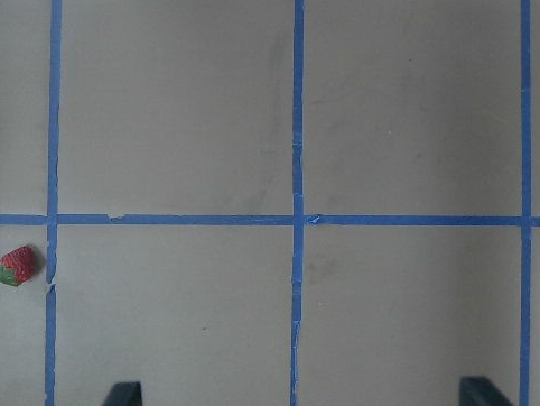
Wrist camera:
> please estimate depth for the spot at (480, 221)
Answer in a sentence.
The estimated depth of the spot at (480, 221) from the camera is 53.8 cm.
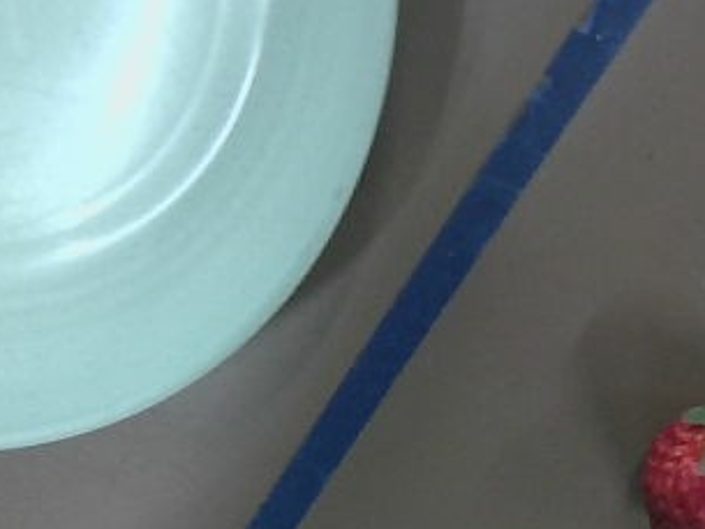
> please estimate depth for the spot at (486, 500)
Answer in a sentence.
The estimated depth of the spot at (486, 500) from the camera is 24.1 cm.
